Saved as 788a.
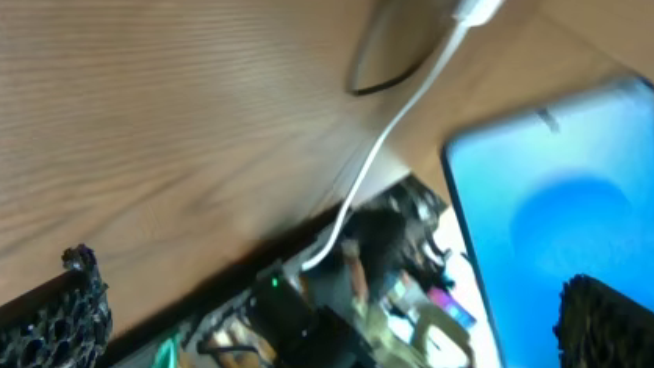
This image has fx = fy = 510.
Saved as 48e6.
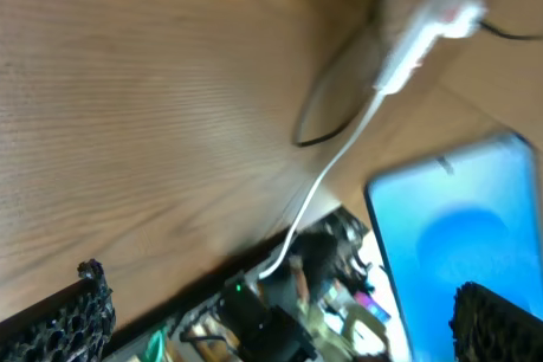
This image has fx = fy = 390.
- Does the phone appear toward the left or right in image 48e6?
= right
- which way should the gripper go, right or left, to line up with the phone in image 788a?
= right
